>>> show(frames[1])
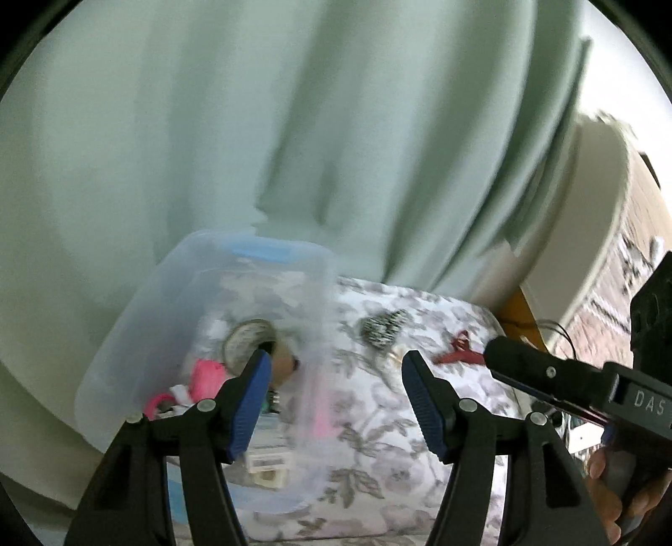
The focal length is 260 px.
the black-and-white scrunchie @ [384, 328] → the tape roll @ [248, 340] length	22.7 cm
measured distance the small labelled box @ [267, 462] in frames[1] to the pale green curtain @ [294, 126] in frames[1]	45.8 cm
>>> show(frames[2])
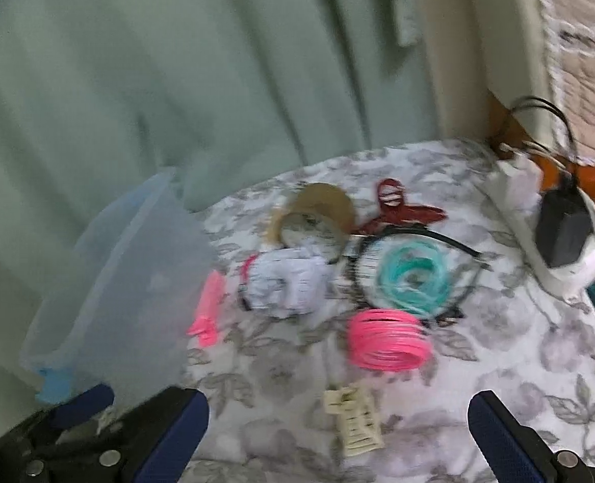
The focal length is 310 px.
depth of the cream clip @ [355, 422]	21.0 cm
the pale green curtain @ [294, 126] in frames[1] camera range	35.3 cm
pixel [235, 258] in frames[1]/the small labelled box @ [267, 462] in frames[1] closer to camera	the small labelled box @ [267, 462] in frames[1]
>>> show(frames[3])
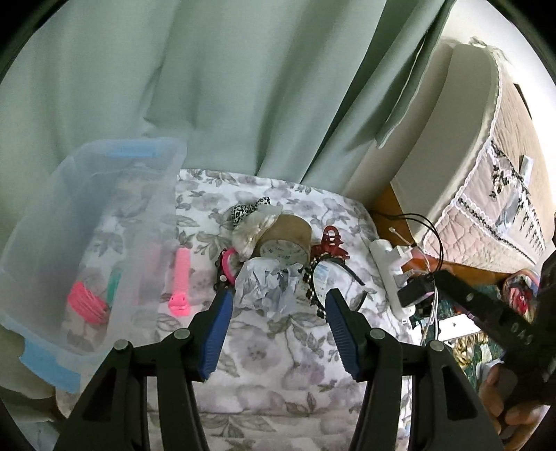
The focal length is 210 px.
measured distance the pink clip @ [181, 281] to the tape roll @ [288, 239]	16.8 cm
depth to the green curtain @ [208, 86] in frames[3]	29.6 cm
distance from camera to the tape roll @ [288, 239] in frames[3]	30.6 cm
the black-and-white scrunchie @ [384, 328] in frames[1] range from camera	43.3 cm
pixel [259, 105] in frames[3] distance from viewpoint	37.0 cm
